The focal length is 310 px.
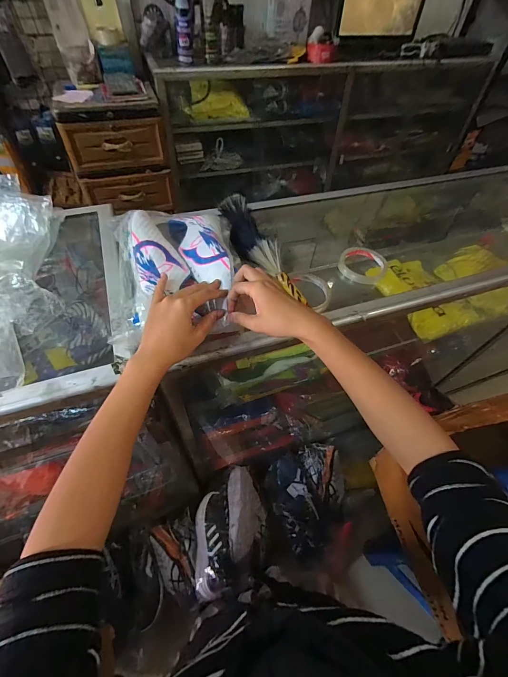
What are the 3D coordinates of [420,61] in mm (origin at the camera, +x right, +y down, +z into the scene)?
(914, -1519, 1695)

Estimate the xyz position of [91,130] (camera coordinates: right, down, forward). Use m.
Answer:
(-0.676, -0.861, 1.283)

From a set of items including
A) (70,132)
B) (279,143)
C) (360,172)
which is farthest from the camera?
(360,172)

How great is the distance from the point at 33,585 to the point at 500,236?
5.044 ft

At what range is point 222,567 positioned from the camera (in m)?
0.927

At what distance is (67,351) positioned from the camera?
1.629 feet

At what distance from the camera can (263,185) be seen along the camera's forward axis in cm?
189.0

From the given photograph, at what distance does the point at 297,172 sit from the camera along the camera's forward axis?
1.923 meters

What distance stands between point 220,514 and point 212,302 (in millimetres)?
831

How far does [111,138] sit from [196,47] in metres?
0.555

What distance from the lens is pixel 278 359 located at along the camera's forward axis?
0.611 meters

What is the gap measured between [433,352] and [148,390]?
92.4cm

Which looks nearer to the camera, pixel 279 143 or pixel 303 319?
pixel 303 319

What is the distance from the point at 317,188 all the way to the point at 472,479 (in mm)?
2039

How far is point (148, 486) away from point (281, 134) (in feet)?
6.111

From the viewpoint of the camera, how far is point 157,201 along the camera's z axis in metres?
1.516

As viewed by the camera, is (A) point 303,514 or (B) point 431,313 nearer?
(B) point 431,313

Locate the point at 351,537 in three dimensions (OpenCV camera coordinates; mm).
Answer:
(354, 722, 1119)

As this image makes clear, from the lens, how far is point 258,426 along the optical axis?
122.9 centimetres

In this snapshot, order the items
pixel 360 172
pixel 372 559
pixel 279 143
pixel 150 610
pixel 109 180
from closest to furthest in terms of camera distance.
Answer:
pixel 150 610 < pixel 372 559 < pixel 109 180 < pixel 279 143 < pixel 360 172

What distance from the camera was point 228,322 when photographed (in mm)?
439

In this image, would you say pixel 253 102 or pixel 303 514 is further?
pixel 253 102

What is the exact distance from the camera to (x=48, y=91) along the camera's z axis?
1.448 m
